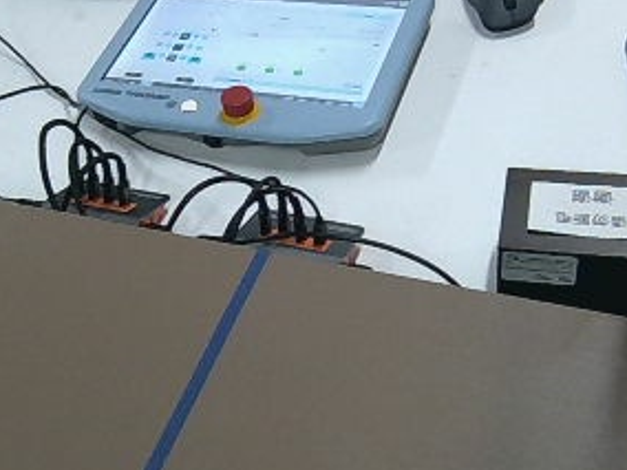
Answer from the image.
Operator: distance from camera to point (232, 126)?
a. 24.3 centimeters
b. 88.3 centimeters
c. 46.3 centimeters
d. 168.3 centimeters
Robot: b
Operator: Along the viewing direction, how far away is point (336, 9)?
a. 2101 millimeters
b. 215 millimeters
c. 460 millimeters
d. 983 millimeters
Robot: d
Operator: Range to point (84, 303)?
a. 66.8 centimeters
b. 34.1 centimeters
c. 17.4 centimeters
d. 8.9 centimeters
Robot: a
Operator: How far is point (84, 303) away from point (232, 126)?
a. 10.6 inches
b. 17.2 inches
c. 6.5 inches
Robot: a
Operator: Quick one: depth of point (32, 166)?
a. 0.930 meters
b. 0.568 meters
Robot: a
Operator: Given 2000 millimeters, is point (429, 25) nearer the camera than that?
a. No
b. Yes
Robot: b
